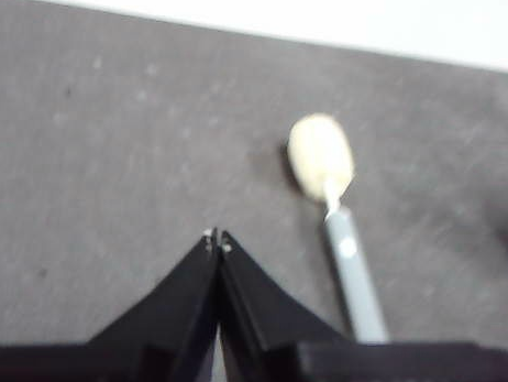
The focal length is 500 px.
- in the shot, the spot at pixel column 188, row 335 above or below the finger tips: below
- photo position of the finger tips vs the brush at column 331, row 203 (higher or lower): lower
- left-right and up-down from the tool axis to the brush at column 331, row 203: 9.5 cm right and 11.9 cm down
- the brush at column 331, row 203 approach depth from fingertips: 27.1 cm
